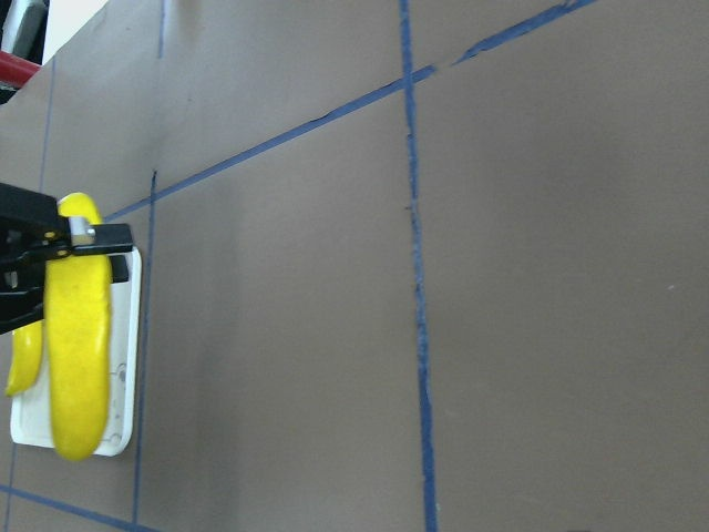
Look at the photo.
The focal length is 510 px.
Input: Work out which of the plate at pixel [125, 331] and the surface at [277, 252] is closer to the camera.
Output: the surface at [277, 252]
Input: Between the surface at [598, 406] and the surface at [170, 282], what's closest to the camera?
Output: the surface at [598, 406]
Input: Please determine how far apart the surface at [598, 406] and the plate at pixel [125, 331] are.
Output: around 570 mm
Input: I'm trying to tell which is farther from the camera, the surface at [280, 118] or the surface at [571, 82].
Output: the surface at [280, 118]
Input: What's the straight distance from the surface at [665, 259] over to the surface at [571, 82]?
Output: around 132 mm
Input: Report the depth value at the surface at [372, 170].
Output: around 439 mm
Input: Report the point-to-point distance between the surface at [277, 252] and the surface at [372, 170].
Output: around 131 mm
